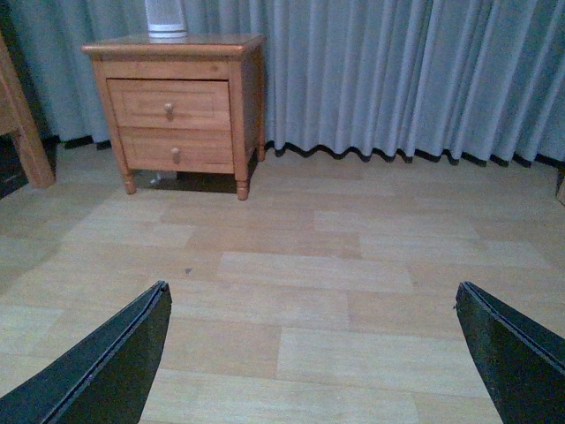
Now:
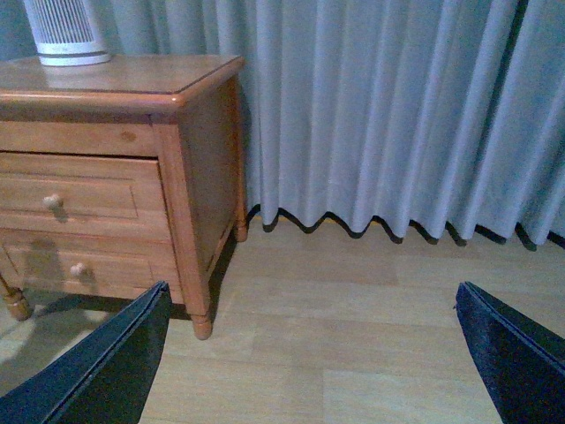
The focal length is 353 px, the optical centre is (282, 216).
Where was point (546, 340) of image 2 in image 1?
on the gripper
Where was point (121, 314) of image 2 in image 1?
on the gripper
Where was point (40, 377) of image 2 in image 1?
on the gripper
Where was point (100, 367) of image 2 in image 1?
on the gripper
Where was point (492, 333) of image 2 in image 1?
on the gripper
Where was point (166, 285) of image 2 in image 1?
on the gripper
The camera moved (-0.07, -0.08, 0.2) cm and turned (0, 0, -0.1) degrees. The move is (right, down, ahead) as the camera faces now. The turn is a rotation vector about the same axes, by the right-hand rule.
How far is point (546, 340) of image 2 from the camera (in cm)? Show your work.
Same point in image 1: it moves with the camera, so can't triangulate
Estimated depth: about 7.5 cm
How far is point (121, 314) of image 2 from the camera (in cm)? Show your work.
Same point in image 1: it moves with the camera, so can't triangulate
Estimated depth: about 8.4 cm
